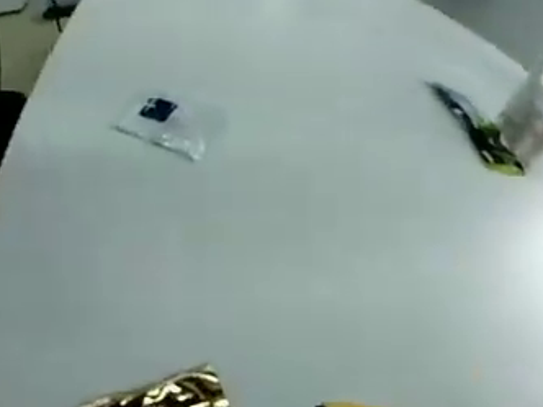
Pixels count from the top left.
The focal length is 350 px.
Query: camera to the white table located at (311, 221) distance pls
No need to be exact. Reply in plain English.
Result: 0.21 metres or so.
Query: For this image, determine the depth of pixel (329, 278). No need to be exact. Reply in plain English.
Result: Approximately 0.19 metres.
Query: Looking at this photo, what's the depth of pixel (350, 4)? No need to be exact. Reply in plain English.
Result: About 0.58 metres from the camera.
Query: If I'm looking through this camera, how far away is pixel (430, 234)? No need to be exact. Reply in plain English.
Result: Pixel (430, 234) sits about 0.24 metres away.
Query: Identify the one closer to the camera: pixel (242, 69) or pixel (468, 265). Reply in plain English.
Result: pixel (468, 265)
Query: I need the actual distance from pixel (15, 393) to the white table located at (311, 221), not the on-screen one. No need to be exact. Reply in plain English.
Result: It's about 0.18 metres.
